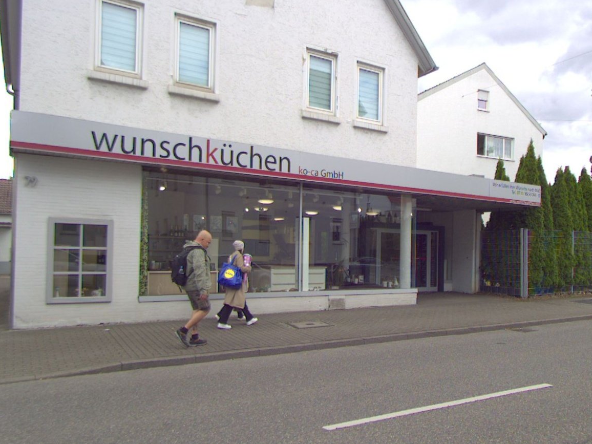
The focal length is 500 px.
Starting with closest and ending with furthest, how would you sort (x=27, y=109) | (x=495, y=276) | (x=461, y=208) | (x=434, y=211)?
1. (x=27, y=109)
2. (x=495, y=276)
3. (x=461, y=208)
4. (x=434, y=211)

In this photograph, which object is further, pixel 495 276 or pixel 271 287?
pixel 495 276

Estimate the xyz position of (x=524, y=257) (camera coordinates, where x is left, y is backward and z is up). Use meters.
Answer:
(-7.30, -15.56, -1.08)

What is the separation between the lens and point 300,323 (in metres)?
9.71

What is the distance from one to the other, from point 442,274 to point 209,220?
28.3 feet

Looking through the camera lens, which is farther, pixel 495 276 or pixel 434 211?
pixel 434 211

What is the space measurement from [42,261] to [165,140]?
3011mm

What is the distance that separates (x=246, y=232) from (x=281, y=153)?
32.2 ft

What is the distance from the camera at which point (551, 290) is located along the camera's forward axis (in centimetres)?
1603

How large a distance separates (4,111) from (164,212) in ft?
18.8

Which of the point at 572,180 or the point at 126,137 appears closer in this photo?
the point at 126,137

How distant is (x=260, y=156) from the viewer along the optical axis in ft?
35.3

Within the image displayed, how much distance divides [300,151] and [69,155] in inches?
178

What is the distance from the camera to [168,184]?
556 inches

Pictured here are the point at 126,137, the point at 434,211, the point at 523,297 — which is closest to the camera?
the point at 126,137

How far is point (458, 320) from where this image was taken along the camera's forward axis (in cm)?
1045

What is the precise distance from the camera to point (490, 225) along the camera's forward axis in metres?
16.9

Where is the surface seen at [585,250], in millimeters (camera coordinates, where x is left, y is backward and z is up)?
(-10240, -17057, -958)

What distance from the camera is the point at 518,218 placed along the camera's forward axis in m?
16.1

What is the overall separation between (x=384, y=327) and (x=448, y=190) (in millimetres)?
5355

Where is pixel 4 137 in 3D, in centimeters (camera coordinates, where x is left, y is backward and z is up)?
(466, -858, 129)

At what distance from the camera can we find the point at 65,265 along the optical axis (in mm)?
10340

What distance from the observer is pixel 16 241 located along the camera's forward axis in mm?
9176
